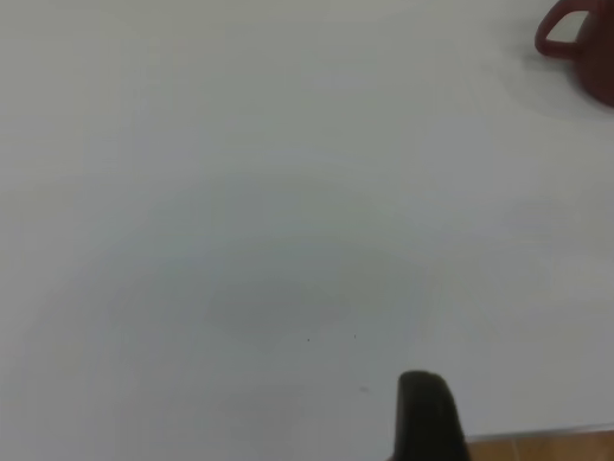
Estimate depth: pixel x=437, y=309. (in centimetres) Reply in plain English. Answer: Estimated at 50.3 cm.
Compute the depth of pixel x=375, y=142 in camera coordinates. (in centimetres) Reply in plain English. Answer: The camera is 56.7 cm from pixel x=375, y=142.
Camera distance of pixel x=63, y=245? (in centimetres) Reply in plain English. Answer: The depth is 52.3 cm.
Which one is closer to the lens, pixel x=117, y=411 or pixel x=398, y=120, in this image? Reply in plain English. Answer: It's pixel x=117, y=411.
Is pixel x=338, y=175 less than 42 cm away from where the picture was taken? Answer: no
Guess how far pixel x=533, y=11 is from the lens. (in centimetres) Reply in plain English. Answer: Roughly 63.0 cm.
